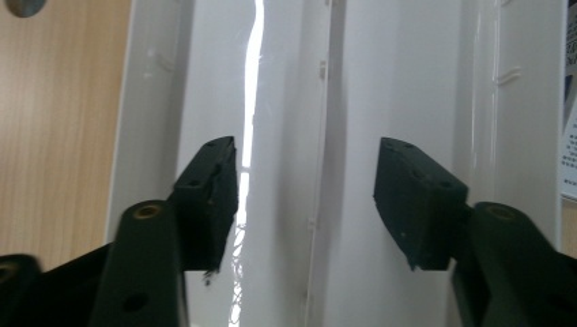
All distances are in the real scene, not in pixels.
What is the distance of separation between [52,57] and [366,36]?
0.296 meters

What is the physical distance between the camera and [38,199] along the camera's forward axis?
27.5 centimetres

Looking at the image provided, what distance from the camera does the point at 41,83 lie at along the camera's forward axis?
28.3 centimetres

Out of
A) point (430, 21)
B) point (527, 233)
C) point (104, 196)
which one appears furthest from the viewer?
point (104, 196)

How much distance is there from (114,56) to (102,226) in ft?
0.522

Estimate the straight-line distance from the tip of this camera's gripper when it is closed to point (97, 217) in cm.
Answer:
24.6

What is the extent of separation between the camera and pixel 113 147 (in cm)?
27.2

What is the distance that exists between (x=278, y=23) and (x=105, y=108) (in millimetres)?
178

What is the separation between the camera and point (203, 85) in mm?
251

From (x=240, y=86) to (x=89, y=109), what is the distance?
150 millimetres

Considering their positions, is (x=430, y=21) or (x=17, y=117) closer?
(x=430, y=21)

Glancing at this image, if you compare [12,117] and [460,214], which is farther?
[12,117]

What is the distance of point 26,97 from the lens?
0.284 meters

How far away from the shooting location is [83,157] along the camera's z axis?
273mm

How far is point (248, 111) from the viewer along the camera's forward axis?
247mm

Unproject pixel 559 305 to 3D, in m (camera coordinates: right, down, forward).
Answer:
(0.048, 0.025, 0.052)

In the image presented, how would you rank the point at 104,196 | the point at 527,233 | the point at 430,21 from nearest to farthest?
1. the point at 527,233
2. the point at 430,21
3. the point at 104,196

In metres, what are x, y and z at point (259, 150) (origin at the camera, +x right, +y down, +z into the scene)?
(-0.024, -0.011, 0.243)

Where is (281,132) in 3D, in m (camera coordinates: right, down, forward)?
(-0.006, -0.025, 0.243)

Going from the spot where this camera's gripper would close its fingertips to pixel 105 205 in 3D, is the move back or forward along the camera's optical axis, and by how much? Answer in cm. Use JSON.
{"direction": "forward", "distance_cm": 15.6}

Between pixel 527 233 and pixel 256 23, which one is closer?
pixel 527 233

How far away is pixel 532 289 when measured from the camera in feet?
0.182

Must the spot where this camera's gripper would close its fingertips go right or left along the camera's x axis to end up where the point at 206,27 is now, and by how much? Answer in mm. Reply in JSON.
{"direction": "left", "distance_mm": 81}

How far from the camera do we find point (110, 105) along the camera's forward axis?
0.275 m

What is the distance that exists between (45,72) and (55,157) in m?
0.084

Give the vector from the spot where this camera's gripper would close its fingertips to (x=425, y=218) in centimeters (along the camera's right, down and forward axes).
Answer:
(3.0, 1.4, -2.6)

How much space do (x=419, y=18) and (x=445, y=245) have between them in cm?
21.6
